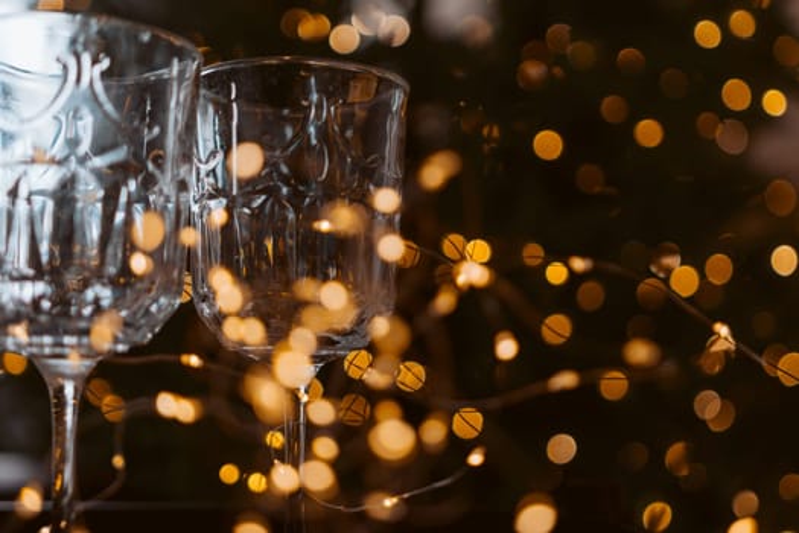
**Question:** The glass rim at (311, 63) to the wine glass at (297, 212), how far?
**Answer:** Estimated: 56mm.

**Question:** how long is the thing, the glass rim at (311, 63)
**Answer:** I make the glass rim at (311, 63) about 78mm.

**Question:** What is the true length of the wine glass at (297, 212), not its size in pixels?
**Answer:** I'd put the wine glass at (297, 212) at 171mm.

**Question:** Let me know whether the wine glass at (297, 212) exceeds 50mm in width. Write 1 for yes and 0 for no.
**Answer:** 1

